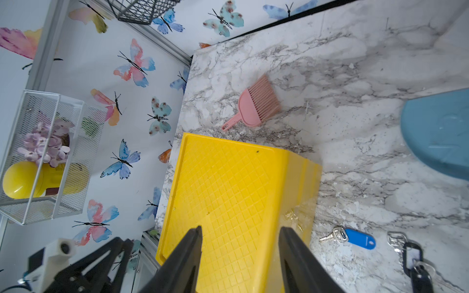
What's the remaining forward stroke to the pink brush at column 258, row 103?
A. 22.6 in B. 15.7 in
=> B
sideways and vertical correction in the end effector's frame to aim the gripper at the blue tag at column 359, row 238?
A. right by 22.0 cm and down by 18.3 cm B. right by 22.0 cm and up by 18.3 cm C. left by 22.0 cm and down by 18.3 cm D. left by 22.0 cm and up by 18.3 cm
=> A
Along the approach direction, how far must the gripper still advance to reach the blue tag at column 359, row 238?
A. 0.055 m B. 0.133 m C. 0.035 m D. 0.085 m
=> B
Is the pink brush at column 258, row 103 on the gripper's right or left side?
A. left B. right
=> B
